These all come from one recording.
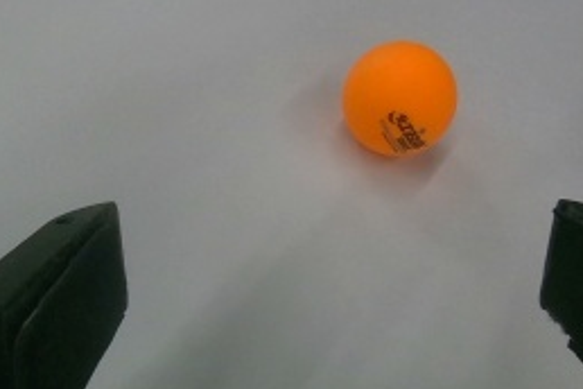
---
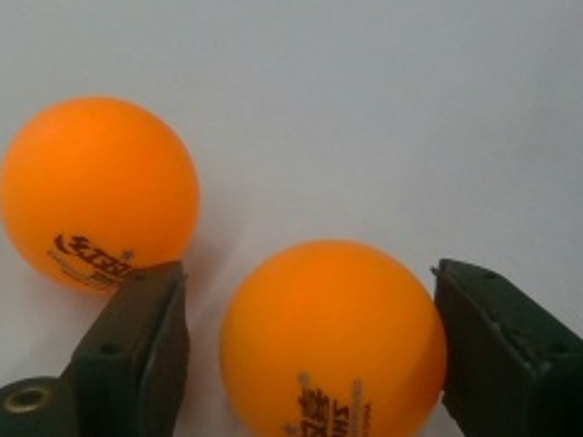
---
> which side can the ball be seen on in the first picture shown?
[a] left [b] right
b
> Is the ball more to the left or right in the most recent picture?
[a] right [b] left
b
